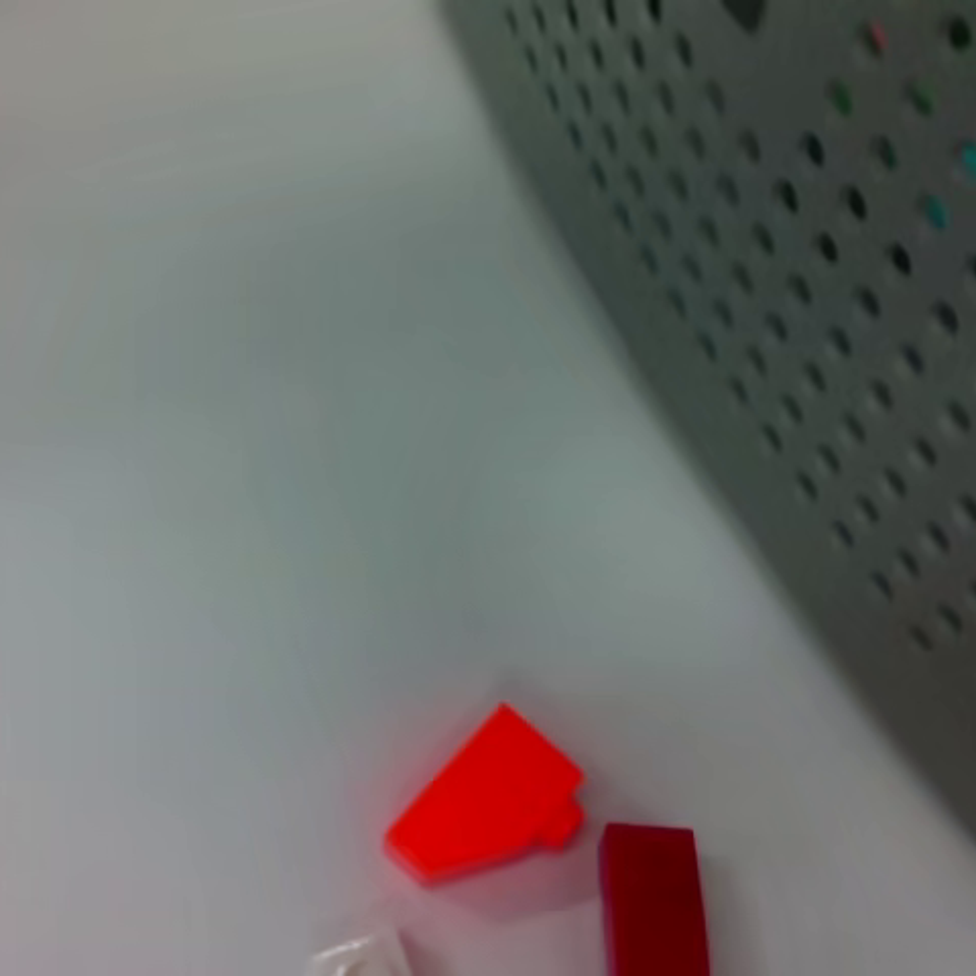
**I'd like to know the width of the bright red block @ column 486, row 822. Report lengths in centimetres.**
around 2.1 cm

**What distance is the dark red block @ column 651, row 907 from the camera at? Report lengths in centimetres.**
around 21.1 cm

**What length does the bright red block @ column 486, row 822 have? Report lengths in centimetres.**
around 3.3 cm

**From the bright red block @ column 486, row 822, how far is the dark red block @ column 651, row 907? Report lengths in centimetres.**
around 3.1 cm

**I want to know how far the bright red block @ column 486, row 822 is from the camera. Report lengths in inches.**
around 8.6 in

